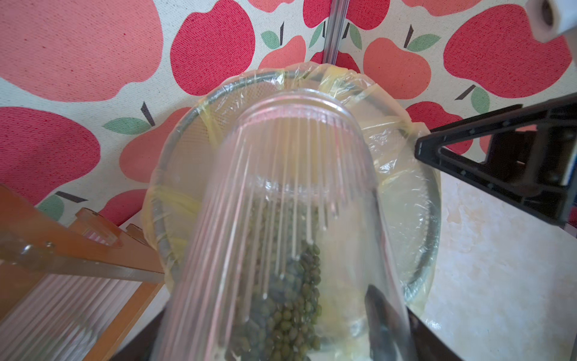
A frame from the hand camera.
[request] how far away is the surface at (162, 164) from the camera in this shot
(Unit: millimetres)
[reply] 175 millimetres.
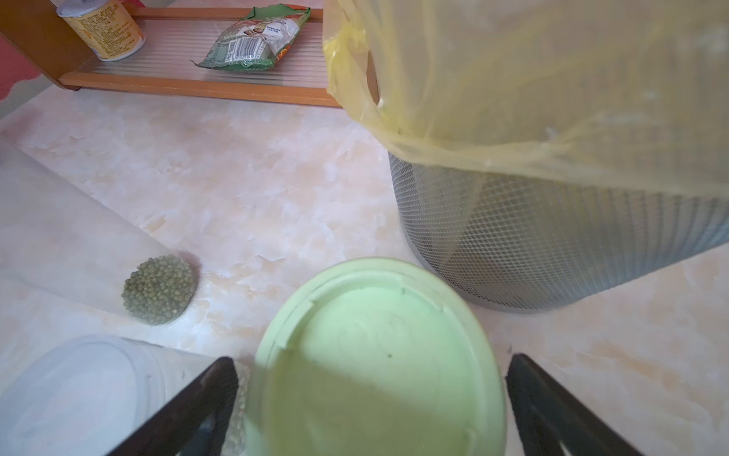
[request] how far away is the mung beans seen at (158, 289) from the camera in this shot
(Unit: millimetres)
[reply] 228 millimetres.
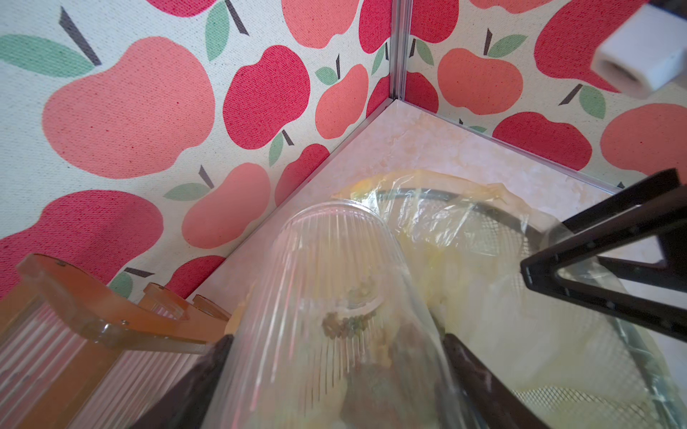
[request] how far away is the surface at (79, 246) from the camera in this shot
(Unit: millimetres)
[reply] 310 millimetres.
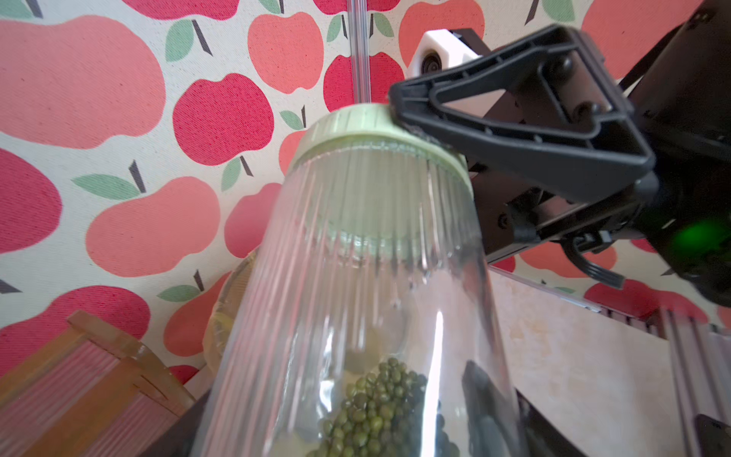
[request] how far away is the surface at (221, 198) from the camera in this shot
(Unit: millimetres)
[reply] 494 millimetres.
